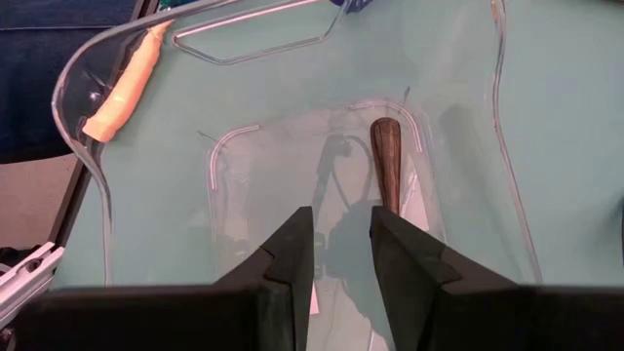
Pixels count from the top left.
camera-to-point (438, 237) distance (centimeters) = 19
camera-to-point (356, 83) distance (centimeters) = 22
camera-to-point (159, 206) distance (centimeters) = 23
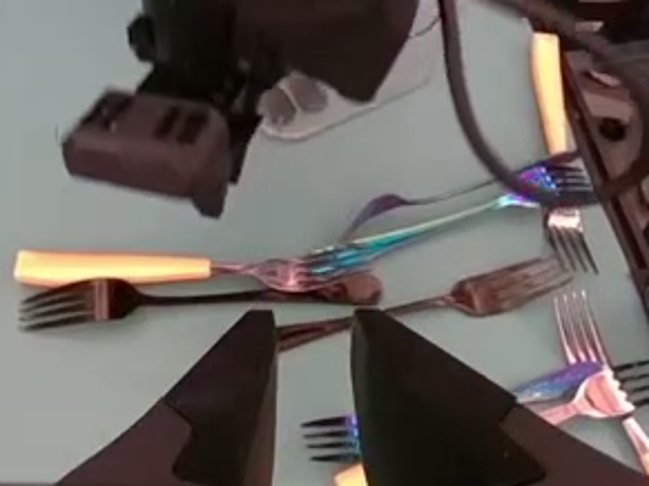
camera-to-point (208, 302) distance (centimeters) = 41
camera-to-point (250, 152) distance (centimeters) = 47
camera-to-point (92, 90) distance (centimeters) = 47
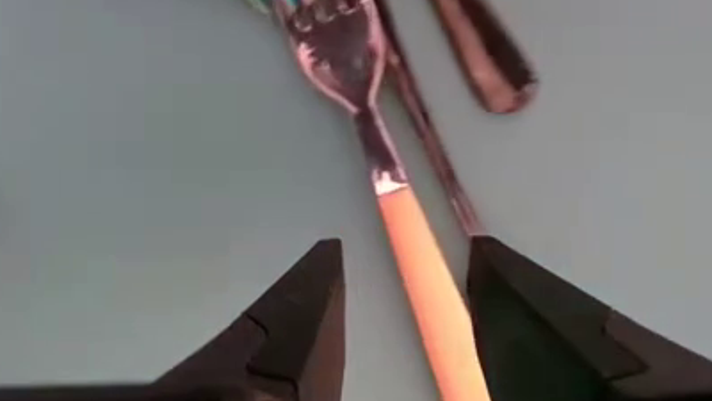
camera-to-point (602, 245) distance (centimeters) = 20
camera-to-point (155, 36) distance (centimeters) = 15
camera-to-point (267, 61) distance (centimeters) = 16
